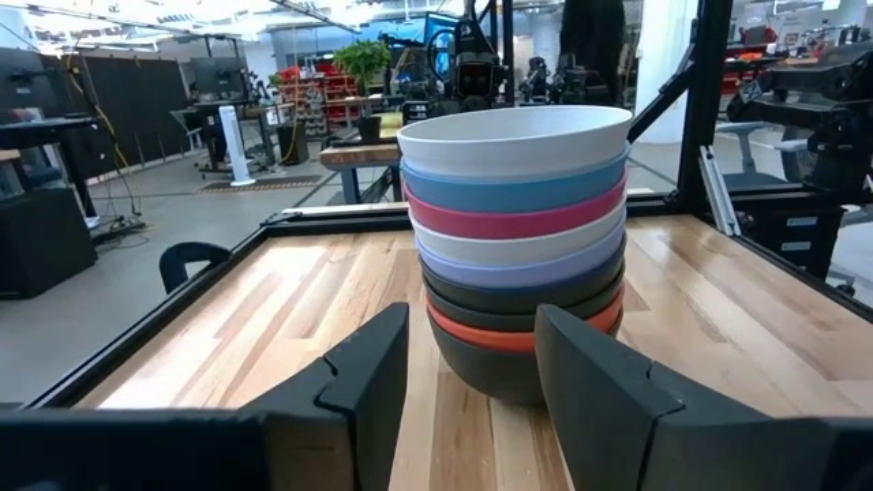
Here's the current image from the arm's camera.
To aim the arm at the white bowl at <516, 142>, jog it 3 centimetres right and 3 centimetres up.
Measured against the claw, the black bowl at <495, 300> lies right.
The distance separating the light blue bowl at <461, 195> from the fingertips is 15 centimetres.
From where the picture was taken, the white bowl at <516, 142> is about 23 centimetres away.
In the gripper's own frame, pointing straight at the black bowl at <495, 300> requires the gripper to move down.
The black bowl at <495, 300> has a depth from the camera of 27 centimetres.
